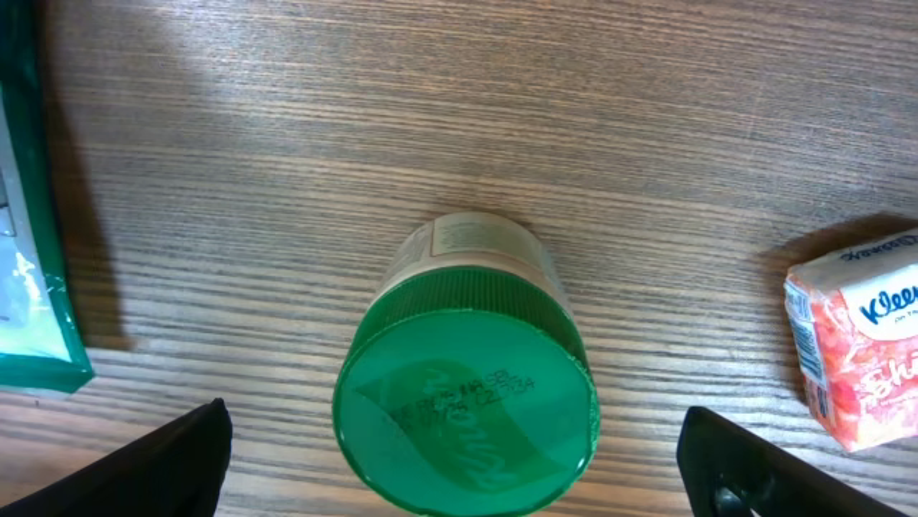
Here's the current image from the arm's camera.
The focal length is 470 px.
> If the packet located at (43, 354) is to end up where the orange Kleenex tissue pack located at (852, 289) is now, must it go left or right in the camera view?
right
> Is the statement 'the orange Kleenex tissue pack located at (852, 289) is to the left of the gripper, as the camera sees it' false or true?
false
